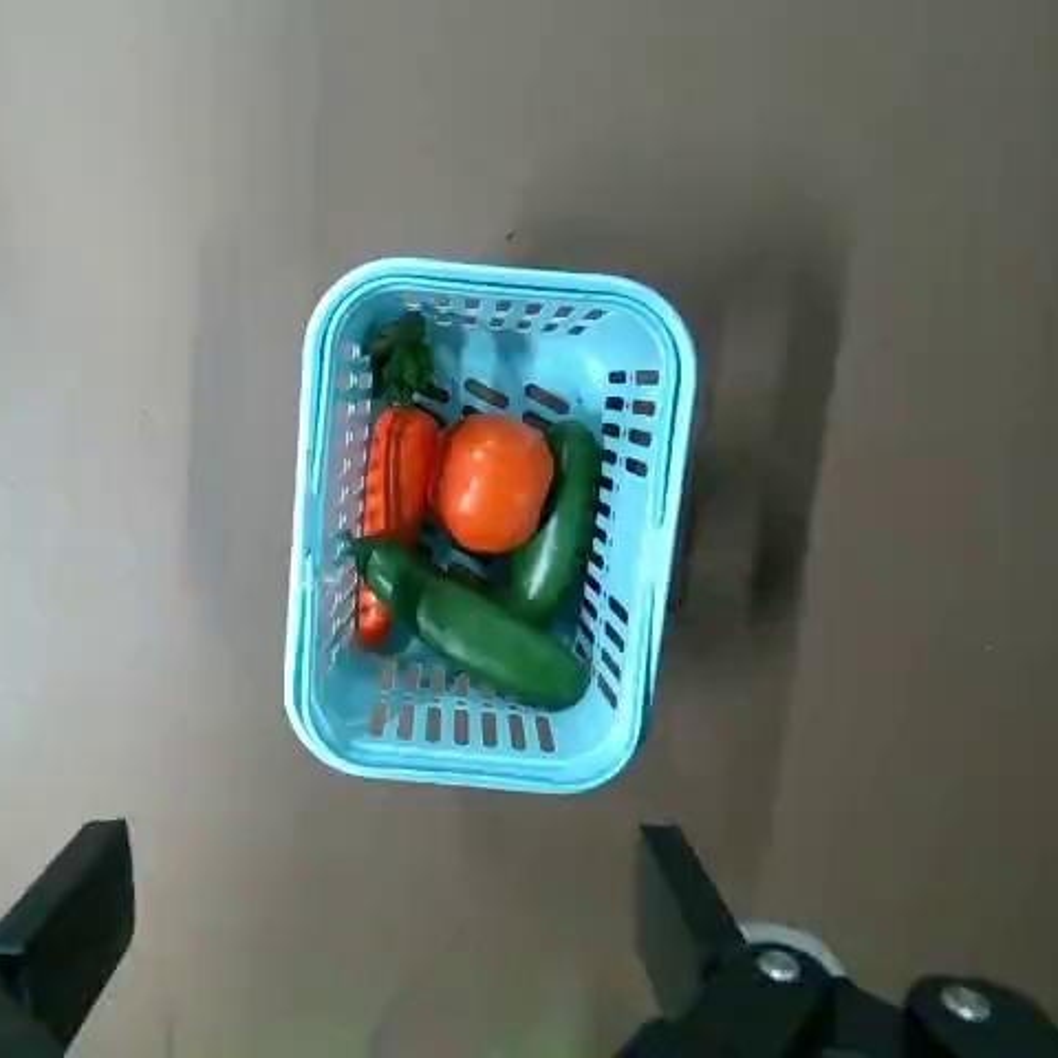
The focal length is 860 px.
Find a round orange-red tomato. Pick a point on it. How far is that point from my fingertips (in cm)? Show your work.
Where the fingertips would meet: at (390, 831), depth ≈ 15.6 cm
Round orange-red tomato: at (492, 481), depth ≈ 52.0 cm
Forward = object depth − fingertip depth = 52.0 − 15.6 = 36.4 cm
Right of the fingertips ≈ 4.2 cm
Down from the fingertips ≈ -8.6 cm
Total distance = √(forward² + right² + down²) = √(36.4² + 4.2² + (-8.6)²) = 37.6 cm
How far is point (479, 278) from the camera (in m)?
0.426
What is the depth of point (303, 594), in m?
0.455
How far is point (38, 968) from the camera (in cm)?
10.8
